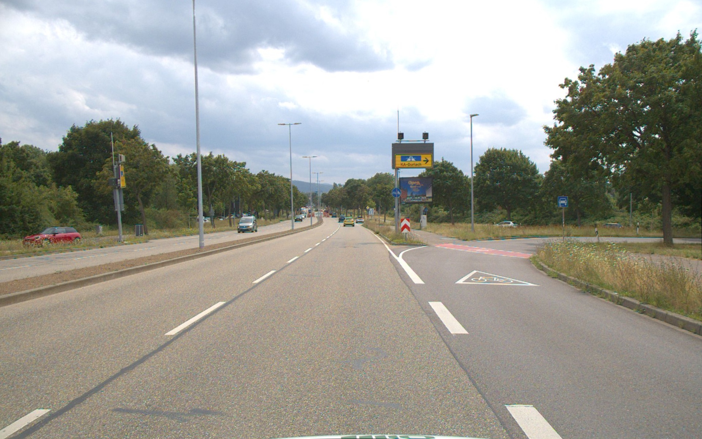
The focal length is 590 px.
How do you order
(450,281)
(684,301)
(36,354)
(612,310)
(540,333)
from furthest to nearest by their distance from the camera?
(450,281)
(612,310)
(684,301)
(540,333)
(36,354)

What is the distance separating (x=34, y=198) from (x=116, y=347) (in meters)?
47.7

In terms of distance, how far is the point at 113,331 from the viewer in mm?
7828

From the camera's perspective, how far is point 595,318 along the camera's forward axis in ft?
30.1

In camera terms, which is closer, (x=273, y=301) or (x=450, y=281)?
(x=273, y=301)

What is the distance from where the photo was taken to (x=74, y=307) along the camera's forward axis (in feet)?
31.9

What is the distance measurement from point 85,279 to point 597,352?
34.2 ft

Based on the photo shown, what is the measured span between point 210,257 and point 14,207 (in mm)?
32651

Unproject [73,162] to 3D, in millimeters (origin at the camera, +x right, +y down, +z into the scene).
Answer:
(-30609, -5523, 63735)

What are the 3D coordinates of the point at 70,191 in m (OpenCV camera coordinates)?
(-28.13, -2.26, 57.89)

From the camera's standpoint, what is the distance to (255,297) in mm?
11082

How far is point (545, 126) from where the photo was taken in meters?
43.4

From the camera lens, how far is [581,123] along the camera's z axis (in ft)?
122

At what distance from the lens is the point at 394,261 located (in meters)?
20.6

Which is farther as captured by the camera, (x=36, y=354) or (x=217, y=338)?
(x=217, y=338)

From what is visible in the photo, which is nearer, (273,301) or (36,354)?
(36,354)

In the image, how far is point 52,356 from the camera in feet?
21.1

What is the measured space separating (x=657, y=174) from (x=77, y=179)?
55.8 metres

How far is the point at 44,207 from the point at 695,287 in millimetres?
52539

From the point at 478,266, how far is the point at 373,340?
12430 millimetres

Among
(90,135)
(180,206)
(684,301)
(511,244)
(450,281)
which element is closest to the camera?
(684,301)

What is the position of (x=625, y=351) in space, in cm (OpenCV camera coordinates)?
(310, 149, 681)

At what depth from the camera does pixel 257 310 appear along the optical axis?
9597 mm
